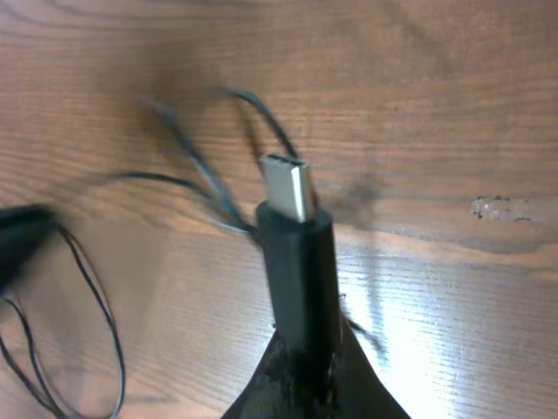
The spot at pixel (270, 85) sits 32 cm from the camera.
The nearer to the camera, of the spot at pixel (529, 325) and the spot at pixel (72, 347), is the spot at pixel (529, 325).
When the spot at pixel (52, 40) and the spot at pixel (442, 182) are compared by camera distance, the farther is the spot at pixel (52, 40).
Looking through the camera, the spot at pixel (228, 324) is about 36 cm away.
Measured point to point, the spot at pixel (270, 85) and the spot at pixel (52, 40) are 28 cm apart.
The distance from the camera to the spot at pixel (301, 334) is 7 cm.
